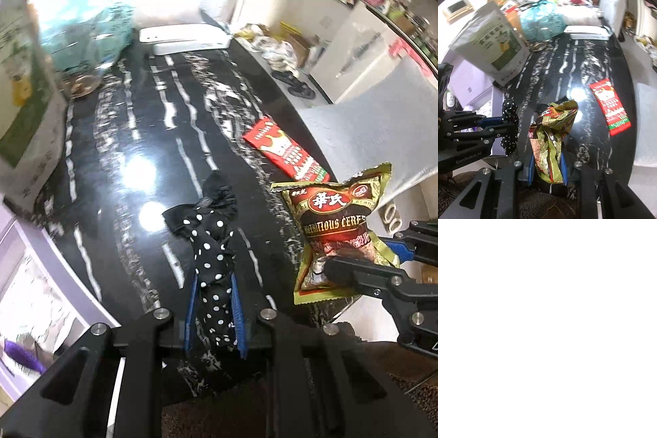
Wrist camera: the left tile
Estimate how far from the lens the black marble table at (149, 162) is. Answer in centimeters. ~24.8 centimeters
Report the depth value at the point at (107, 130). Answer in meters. ~0.249 meters
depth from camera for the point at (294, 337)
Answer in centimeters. ~6.2 centimeters
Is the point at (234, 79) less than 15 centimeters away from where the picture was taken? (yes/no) No
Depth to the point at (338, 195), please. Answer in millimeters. ~118 millimeters
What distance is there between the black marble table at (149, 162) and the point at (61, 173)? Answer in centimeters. ~13.6 centimeters
